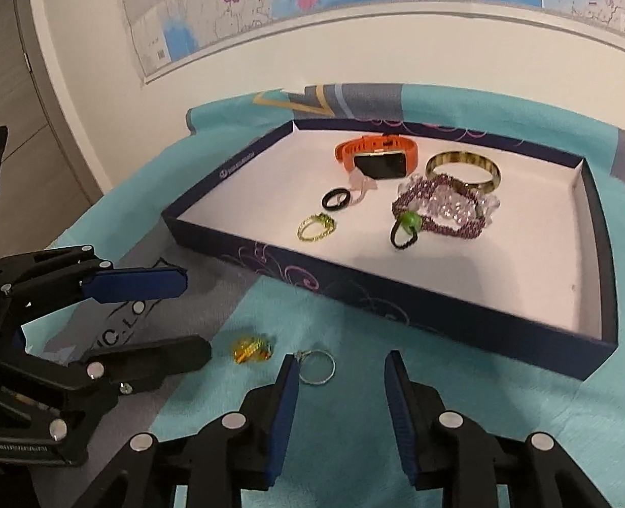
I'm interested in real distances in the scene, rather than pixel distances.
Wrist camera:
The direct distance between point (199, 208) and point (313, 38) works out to 0.284 m.
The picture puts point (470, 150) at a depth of 0.235 m.
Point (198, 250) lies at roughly 0.229 m from the camera.
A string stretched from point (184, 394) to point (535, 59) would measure 0.415 m.
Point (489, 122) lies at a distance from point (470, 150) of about 0.087 m.
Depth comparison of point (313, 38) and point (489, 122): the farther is point (313, 38).
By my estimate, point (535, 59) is 0.214 m from the camera.
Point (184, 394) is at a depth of 0.144 m.
